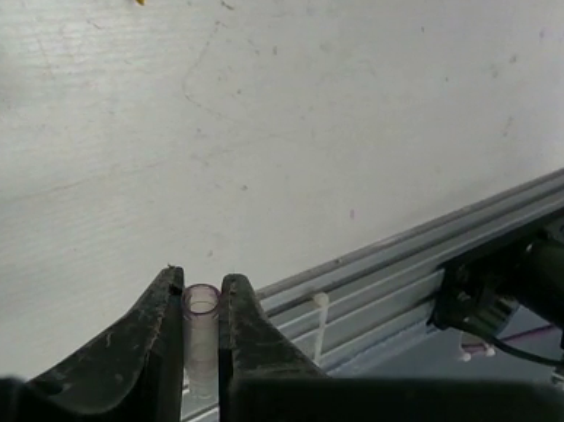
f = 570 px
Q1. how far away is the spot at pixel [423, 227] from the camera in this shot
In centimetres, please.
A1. 40 centimetres

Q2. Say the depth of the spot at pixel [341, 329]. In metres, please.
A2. 0.40 metres

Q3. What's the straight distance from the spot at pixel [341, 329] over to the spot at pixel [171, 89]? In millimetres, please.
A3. 235 millimetres

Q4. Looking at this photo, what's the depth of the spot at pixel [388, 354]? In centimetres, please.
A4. 47 centimetres

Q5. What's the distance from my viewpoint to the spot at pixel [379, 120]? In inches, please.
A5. 13 inches

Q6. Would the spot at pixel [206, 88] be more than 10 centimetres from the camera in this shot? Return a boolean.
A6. True

